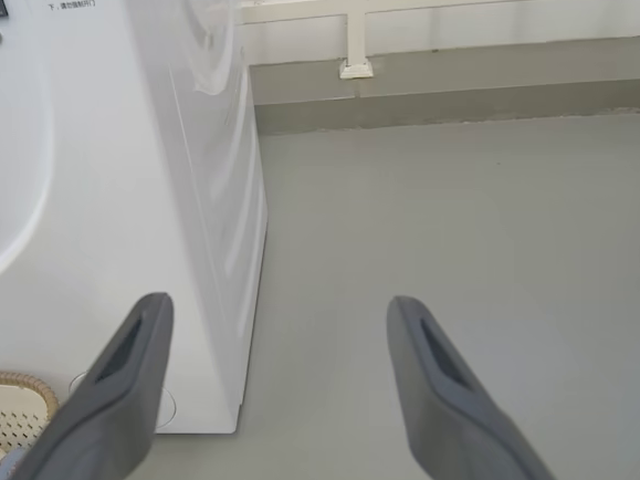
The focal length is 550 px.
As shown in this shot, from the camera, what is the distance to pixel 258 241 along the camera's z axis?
2.441 feet

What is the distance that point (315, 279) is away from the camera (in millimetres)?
755

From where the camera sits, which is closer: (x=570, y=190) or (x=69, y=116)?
(x=69, y=116)

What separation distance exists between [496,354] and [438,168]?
421mm

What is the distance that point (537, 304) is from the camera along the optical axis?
0.697 m

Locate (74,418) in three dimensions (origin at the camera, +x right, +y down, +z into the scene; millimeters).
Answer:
(-31, 23, 67)

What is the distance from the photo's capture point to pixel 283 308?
0.713 meters

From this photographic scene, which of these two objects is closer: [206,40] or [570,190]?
[206,40]

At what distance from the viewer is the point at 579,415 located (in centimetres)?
57.2

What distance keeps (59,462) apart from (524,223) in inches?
33.00

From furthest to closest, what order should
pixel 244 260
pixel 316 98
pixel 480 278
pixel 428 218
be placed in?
pixel 316 98
pixel 428 218
pixel 480 278
pixel 244 260

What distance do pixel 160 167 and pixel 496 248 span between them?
56.5 cm

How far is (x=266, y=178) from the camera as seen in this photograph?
3.223 ft

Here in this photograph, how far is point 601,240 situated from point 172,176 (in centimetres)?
64.6

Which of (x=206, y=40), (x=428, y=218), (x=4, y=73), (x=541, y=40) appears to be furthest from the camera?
(x=541, y=40)

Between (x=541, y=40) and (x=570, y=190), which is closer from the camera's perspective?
(x=570, y=190)

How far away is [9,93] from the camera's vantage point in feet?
1.104

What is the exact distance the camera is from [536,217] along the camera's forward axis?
84.4cm

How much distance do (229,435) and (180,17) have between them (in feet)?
1.331

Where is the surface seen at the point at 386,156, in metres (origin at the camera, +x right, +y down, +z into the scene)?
(0.119, -0.153, 1.021)

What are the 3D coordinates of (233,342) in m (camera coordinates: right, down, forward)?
(-0.088, 0.103, 0.550)

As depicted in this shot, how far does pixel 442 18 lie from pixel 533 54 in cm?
20.3

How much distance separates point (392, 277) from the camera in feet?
2.468
